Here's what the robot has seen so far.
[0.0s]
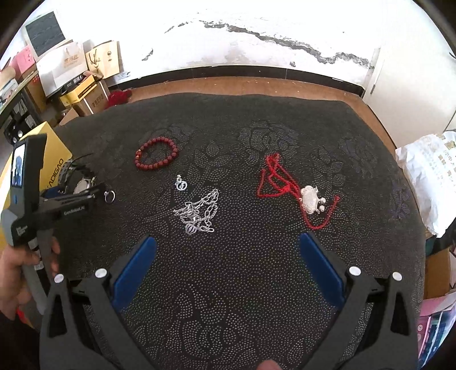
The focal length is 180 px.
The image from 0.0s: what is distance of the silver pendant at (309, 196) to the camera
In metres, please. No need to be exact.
0.18 meters
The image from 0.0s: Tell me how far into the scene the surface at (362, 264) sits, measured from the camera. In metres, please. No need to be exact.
0.14 meters
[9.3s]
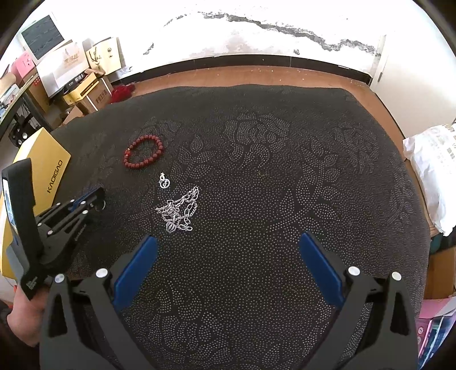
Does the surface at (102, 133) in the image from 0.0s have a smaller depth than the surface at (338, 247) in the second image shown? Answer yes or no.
No
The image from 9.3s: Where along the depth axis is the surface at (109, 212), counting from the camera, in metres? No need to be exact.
0.20 meters
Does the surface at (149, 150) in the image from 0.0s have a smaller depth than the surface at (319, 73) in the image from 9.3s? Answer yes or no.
Yes
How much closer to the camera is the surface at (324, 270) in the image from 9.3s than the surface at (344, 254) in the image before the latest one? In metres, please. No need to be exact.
0.08 meters
